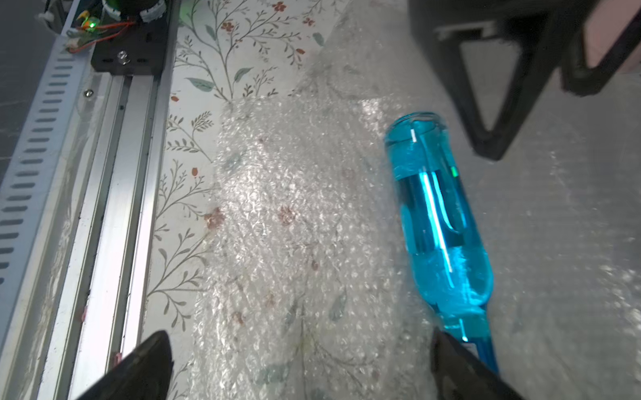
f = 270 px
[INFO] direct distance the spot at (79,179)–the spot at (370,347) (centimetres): 28.1
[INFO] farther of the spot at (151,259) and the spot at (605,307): spot at (605,307)
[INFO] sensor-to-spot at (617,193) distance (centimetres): 30.8
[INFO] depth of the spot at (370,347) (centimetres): 21.5
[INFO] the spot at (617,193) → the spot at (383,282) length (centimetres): 28.0
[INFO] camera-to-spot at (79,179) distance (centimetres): 22.9
